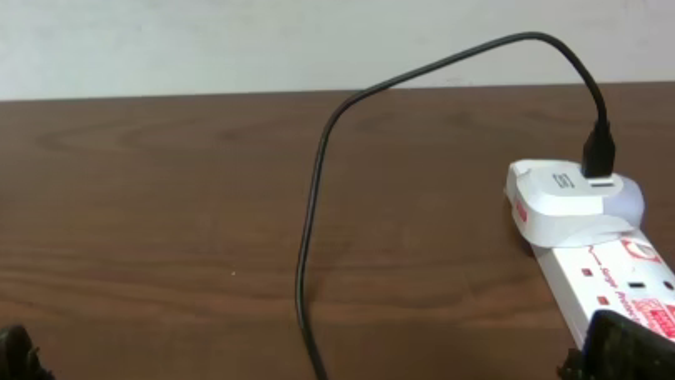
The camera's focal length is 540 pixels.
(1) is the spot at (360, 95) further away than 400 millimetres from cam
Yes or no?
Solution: yes
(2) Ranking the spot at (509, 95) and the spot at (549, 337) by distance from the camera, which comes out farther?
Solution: the spot at (509, 95)
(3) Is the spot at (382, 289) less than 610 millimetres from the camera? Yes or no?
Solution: yes
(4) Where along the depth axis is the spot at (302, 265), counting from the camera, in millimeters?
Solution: 352 millimetres
